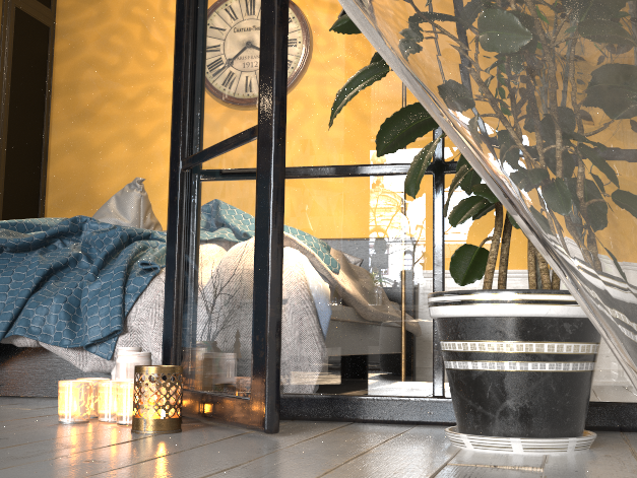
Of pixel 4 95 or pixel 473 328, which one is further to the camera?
pixel 4 95

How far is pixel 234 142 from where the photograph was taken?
209 cm

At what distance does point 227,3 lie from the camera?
7.27 feet

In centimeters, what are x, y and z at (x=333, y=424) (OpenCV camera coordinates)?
(4, 44, 216)

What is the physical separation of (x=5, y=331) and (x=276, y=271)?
1400mm

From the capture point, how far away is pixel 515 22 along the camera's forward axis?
254mm

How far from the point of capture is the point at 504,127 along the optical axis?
0.95 ft

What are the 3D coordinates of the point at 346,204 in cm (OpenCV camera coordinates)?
(7, -9, 231)

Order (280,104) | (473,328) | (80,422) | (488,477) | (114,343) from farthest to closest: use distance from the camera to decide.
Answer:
1. (114,343)
2. (80,422)
3. (280,104)
4. (473,328)
5. (488,477)

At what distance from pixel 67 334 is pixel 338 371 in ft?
3.39

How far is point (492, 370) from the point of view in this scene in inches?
64.7

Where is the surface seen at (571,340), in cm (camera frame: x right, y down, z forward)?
(46, 19, 163)

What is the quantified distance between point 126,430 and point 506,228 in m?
0.92

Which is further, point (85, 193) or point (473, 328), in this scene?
point (85, 193)

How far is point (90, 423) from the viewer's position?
7.01 feet

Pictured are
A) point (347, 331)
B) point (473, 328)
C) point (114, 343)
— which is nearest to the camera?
point (473, 328)

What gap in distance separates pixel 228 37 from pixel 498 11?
6.57 feet

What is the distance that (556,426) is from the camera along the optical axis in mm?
1638

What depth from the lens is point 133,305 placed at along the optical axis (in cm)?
283

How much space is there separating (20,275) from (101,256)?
29 centimetres

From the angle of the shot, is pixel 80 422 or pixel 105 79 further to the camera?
pixel 105 79

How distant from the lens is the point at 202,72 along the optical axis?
2.33m

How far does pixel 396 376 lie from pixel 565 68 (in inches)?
79.3
